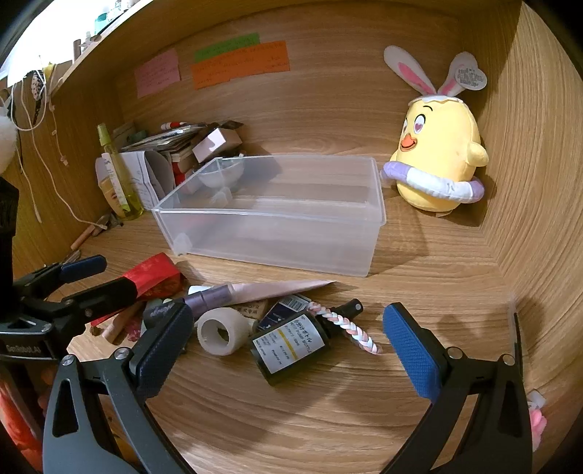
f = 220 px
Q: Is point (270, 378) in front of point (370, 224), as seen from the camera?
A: yep
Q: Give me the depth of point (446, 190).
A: 0.211 m
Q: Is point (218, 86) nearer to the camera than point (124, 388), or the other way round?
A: point (124, 388)
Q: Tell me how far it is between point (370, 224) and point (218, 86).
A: 0.409 m
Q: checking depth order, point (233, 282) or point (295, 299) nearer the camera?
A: point (295, 299)
